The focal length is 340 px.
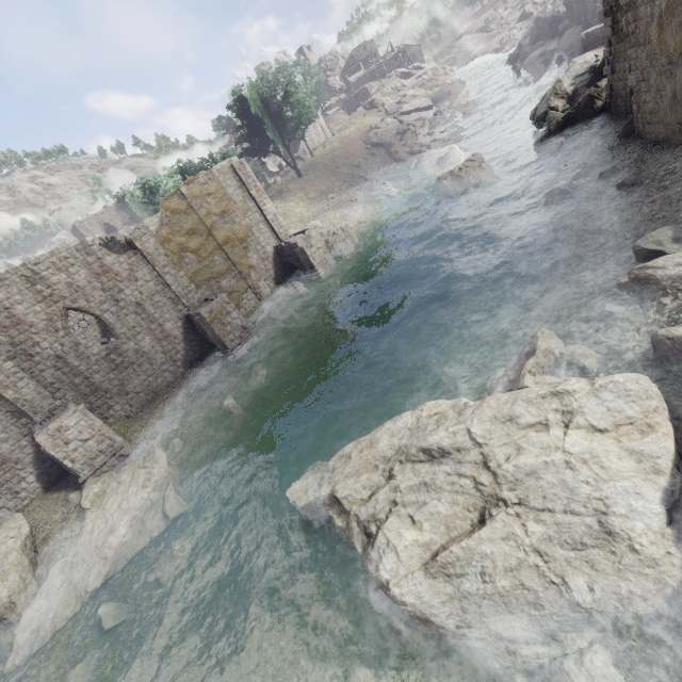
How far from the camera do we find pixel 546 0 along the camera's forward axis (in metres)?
77.2

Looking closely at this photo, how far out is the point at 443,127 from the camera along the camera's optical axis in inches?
1857

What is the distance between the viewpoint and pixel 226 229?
25016 millimetres

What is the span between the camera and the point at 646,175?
13.2 meters

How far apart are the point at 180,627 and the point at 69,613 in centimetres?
525

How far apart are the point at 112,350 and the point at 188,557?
44.1 ft

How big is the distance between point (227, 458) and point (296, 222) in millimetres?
26659

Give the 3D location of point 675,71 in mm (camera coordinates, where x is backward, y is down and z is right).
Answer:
(-12125, -9567, 11879)

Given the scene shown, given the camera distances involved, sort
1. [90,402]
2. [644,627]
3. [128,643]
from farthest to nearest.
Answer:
[90,402]
[128,643]
[644,627]

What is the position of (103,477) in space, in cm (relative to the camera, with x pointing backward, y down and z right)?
(-1720, 691, -1196)

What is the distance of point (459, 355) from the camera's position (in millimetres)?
13664

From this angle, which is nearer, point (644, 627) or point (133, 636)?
point (644, 627)

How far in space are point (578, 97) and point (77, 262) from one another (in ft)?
111

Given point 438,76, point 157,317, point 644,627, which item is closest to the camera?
point 644,627

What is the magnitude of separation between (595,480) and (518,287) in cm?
1002

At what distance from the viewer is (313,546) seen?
10656 mm

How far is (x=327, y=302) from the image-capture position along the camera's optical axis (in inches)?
925

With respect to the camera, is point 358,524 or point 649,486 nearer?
point 649,486

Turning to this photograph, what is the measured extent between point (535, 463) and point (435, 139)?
5307cm

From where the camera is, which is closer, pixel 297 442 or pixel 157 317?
pixel 297 442

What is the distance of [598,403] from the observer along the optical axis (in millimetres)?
6324

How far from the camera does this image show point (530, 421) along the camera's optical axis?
21.5 feet

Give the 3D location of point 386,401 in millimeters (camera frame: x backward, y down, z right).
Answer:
(-13984, 2469, 1857)
